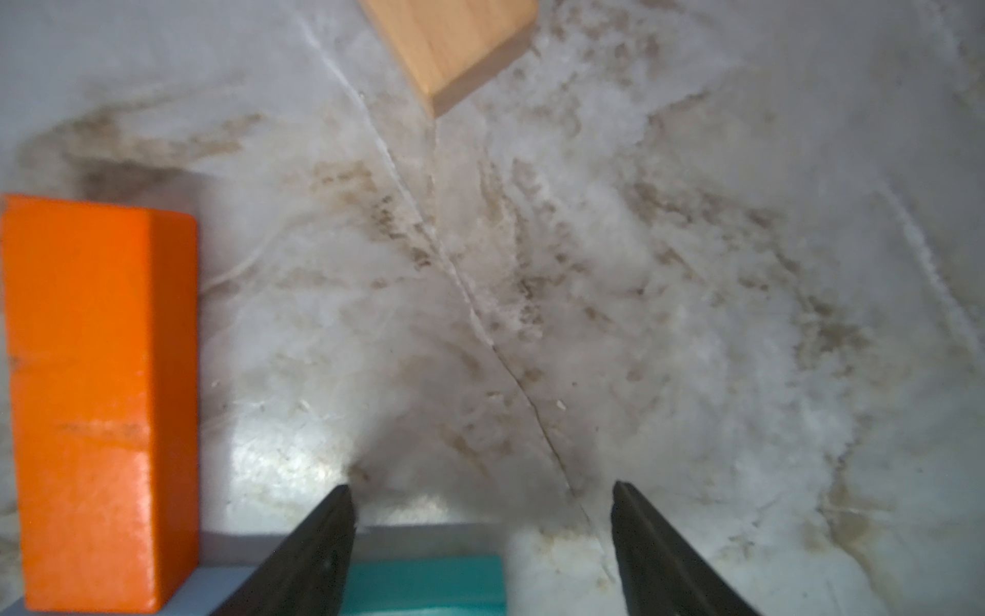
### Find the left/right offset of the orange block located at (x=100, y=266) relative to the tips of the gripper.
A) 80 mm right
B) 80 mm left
B) 80 mm left

